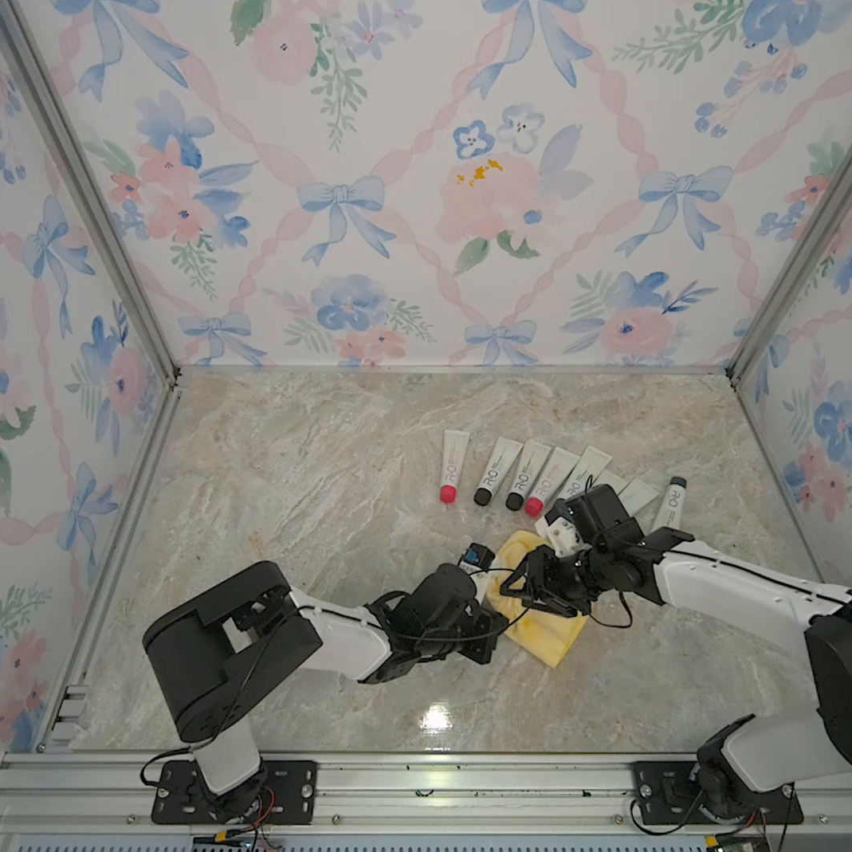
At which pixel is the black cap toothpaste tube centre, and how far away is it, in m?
(533, 455), 1.085 m
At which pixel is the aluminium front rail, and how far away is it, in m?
(583, 803), 0.772 m
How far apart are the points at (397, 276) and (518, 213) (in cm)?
24.4
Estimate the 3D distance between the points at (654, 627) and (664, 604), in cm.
28.8
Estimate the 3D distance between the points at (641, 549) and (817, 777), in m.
0.248
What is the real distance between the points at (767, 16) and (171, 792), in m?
1.265
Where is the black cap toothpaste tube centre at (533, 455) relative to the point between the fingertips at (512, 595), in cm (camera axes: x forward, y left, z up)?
21.7, -7.3, 19.6
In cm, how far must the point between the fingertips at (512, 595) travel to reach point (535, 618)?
4.8
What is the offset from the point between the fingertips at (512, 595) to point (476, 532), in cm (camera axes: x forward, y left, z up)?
13.2, 4.0, 7.1
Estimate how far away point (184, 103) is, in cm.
86.7
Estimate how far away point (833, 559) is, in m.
1.003
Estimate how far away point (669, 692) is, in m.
0.840
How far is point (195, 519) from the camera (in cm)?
101.2
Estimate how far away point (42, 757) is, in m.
0.823
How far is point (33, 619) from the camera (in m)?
0.831
